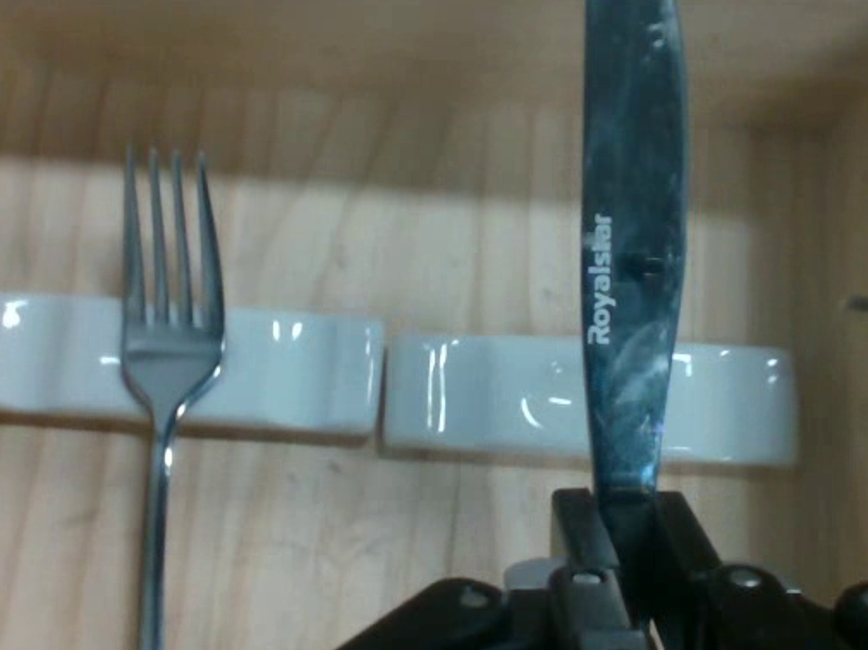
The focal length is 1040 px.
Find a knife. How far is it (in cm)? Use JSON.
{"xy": [636, 86], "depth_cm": 17.4}
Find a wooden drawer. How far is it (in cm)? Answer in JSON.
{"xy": [380, 100], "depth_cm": 32.1}
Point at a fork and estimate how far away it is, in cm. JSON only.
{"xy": [174, 346], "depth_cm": 28.7}
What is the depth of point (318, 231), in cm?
31.0
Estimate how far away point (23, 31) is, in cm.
30.2
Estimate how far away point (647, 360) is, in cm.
17.5
